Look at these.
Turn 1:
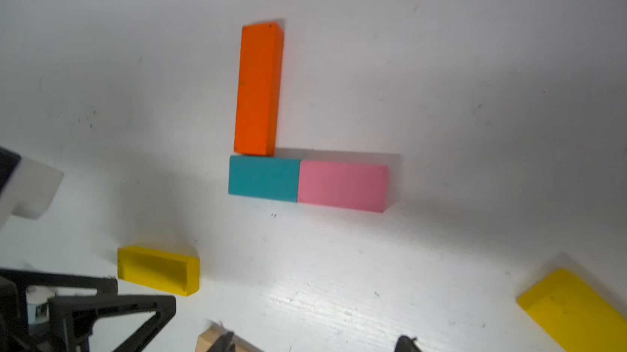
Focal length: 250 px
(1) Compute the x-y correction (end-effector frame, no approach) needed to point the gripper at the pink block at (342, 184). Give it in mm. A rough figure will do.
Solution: That's 23 mm to the right and 28 mm up.
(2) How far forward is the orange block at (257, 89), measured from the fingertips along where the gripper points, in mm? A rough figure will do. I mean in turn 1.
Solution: About 132 mm, forward only.
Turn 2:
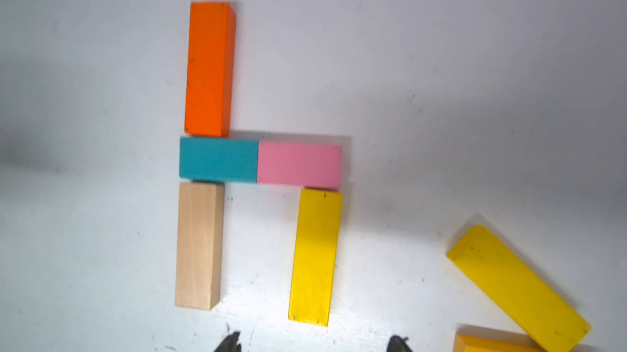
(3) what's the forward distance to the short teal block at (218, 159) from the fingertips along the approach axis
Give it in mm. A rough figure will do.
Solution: About 113 mm.
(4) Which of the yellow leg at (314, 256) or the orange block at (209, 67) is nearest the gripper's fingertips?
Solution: That's the yellow leg.
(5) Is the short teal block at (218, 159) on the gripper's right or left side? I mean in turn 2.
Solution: Left, no doubt.
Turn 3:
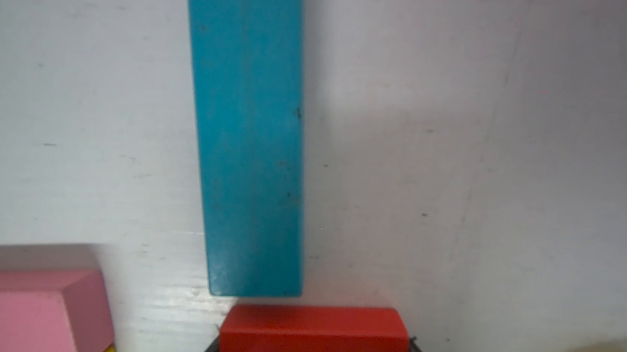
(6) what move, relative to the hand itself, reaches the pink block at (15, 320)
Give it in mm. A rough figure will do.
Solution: Roughly 93 mm to the left, 21 mm up and 6 mm back.
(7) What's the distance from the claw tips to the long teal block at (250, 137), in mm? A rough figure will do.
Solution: 75 mm.
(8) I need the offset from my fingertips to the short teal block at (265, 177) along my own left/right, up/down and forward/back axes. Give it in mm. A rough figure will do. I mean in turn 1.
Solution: Looks like 30 mm to the left, 25 mm up and 107 mm forward.
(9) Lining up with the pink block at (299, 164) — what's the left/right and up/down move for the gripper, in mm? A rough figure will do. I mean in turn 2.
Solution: The move is 5 mm to the left and 34 mm up.
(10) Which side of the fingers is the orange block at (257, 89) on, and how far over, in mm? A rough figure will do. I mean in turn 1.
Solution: 35 mm to the left, approximately.
